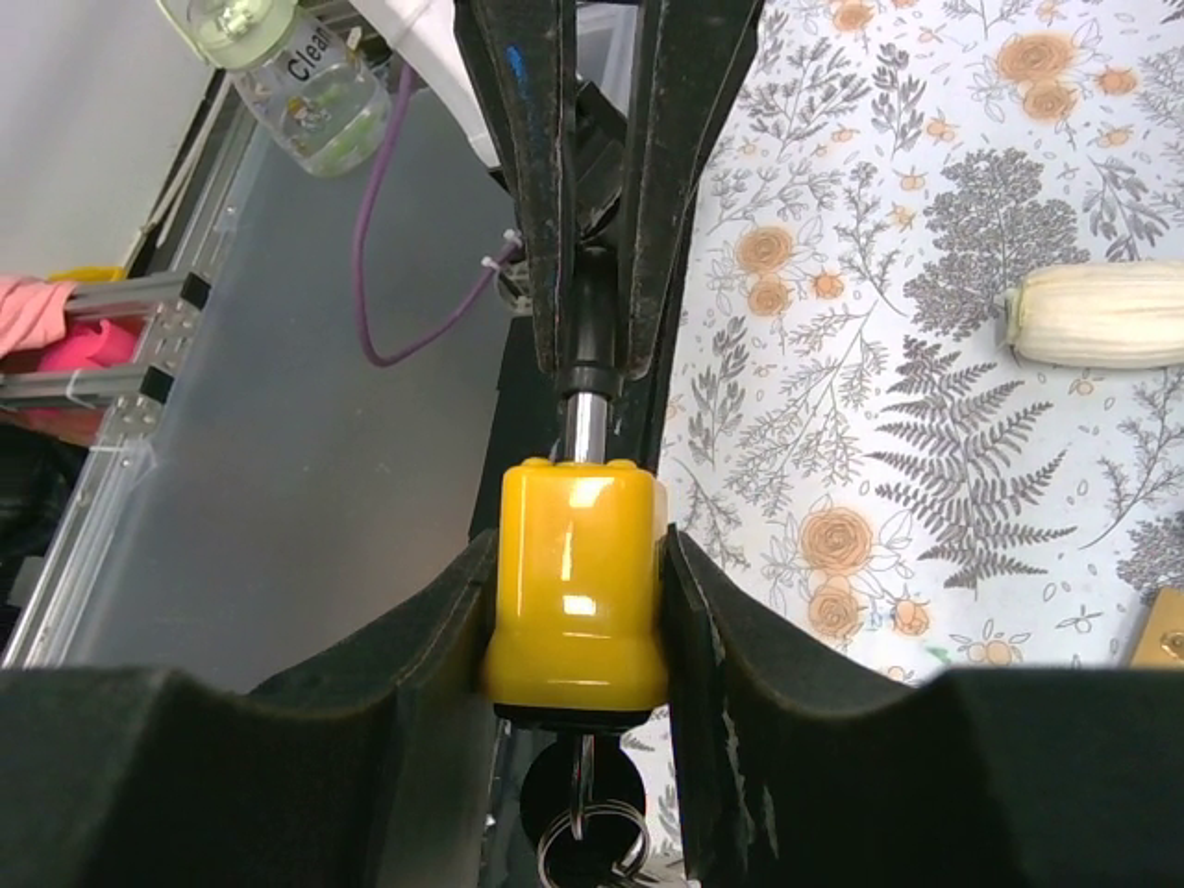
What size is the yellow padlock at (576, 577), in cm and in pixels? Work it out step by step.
Actual size: about 3.5 cm
Edges: (576, 463), (576, 711)
Size in pixels = 711 - 463 = 248 px
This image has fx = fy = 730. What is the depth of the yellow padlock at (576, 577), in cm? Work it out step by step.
Distance = focal length * actual size / size in pixels = 730 * 3.5 / 248 = 10.3 cm
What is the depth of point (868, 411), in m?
0.438
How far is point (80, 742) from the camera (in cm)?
3.2
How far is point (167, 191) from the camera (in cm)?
228.6
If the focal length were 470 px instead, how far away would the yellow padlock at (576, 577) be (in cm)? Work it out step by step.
Distance = focal length * actual size / size in pixels = 470 * 3.5 / 248 = 6.6 cm
